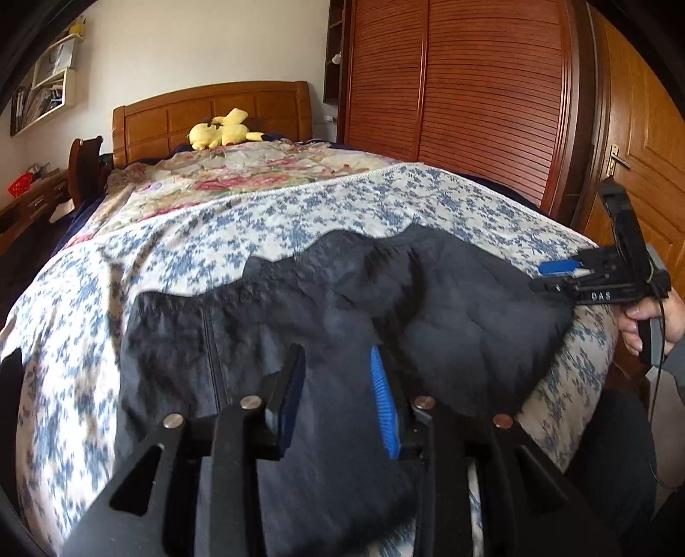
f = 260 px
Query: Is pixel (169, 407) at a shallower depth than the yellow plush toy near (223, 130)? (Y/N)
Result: Y.
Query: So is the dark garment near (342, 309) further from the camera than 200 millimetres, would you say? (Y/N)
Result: Y.
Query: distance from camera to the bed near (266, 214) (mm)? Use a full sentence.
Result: In this image, the depth of the bed near (266, 214) is roughly 597 millimetres.
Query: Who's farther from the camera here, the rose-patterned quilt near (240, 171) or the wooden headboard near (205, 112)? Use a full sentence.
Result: Looking at the rose-patterned quilt near (240, 171) and the wooden headboard near (205, 112), the one further back is the wooden headboard.
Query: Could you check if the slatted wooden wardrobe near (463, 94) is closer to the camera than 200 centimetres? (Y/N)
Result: Y.
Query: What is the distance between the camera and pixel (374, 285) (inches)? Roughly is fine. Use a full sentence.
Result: Relative to the camera, pixel (374, 285) sits at a depth of 11 inches.
